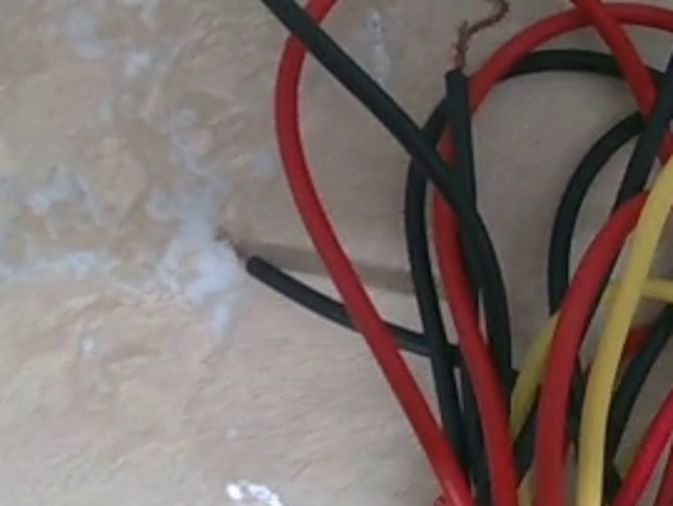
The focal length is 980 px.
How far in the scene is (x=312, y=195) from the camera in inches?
5.75

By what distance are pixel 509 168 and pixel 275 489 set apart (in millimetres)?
64

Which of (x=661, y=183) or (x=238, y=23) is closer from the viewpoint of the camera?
(x=661, y=183)

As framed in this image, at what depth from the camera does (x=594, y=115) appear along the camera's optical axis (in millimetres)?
151

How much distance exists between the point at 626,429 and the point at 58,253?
0.094 meters

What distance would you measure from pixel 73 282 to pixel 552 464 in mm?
80

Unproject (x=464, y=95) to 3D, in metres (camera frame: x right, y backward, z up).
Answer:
(0.019, -0.146, 0.024)

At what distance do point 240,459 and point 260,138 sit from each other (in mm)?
52

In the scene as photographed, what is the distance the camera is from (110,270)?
158 millimetres

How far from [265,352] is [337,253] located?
0.079ft

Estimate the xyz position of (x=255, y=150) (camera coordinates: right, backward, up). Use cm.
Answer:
(-1.3, -15.4, 1.6)

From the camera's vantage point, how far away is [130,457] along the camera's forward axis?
16.2 cm

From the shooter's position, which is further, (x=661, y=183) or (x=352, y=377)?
(x=352, y=377)

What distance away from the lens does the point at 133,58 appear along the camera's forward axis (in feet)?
0.503

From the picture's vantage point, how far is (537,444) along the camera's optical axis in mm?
125

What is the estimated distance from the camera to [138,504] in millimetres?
163

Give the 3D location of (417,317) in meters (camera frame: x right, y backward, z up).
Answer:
(0.013, -0.156, -0.010)

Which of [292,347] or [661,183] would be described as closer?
[661,183]

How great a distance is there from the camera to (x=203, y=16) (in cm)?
15.2

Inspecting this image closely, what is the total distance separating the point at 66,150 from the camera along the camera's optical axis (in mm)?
156
